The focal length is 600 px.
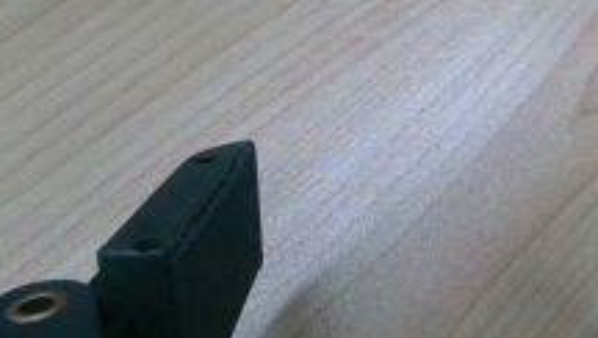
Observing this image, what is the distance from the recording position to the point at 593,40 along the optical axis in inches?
5.39

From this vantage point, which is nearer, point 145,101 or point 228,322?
point 228,322

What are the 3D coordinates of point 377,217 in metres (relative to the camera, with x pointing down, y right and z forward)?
(0.010, 0.016, 0.123)

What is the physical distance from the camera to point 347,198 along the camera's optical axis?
0.413ft

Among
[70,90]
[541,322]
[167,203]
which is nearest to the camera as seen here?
[167,203]

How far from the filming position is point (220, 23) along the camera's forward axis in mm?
156

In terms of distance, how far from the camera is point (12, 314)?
0.225 ft

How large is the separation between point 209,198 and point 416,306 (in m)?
0.051

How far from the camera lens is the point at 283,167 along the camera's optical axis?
13.2 cm

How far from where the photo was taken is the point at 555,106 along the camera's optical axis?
0.129m

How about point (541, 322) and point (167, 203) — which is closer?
point (167, 203)

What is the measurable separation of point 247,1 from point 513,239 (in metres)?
0.091

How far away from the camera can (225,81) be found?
146 millimetres

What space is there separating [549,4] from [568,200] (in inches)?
2.21

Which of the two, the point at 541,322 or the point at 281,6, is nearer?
the point at 541,322

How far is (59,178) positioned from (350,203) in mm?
63

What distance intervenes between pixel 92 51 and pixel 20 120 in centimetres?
2.4

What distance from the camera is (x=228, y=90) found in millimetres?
144

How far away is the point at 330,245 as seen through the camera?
121mm

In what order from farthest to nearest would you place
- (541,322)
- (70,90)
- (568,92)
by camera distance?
(70,90) → (568,92) → (541,322)

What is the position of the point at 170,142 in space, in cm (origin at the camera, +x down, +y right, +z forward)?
(-0.6, -2.8, 13.9)

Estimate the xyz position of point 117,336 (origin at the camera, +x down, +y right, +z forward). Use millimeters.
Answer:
(19, -20, 71)

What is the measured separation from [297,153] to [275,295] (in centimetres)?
3.2
